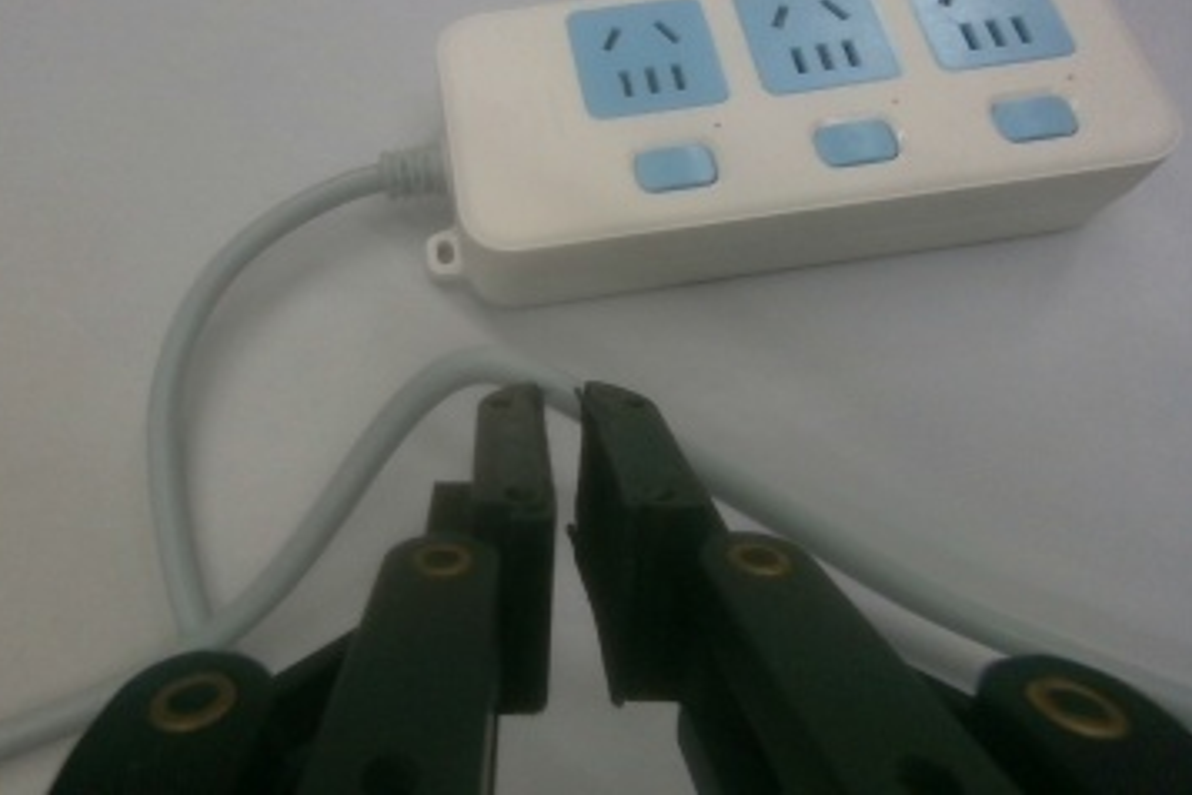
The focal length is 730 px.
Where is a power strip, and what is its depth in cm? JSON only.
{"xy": [809, 145], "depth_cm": 16.4}
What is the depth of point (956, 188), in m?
0.160
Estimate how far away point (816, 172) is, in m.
0.162
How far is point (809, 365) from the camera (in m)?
0.178
